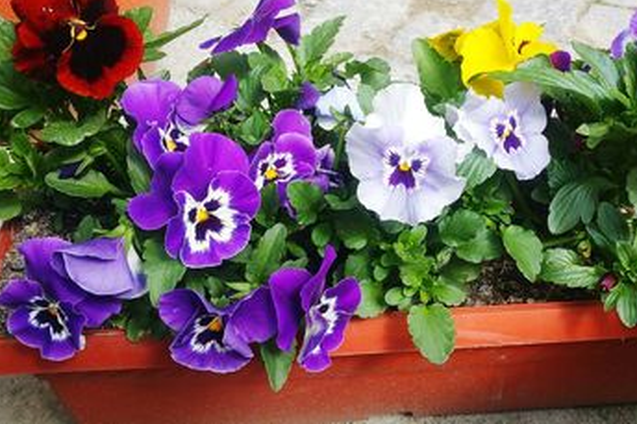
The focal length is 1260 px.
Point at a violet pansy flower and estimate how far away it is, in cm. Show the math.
Position in the image: (402, 158)
Edges: (386, 87), (419, 223)
Apparent span = √((419 - 386)² + (223 - 87)²) = 140 px
Physical span ≈ 6.5 cm
Depth = focal length × physical span / apparent span = 1260 × 6.5 / 140 = 58.5 cm
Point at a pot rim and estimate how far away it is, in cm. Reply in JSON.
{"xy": [395, 328], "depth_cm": 62.1}
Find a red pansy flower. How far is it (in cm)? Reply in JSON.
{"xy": [73, 26], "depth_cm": 59.0}
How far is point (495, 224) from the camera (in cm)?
64.0
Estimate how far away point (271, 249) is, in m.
0.599
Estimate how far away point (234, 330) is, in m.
0.586
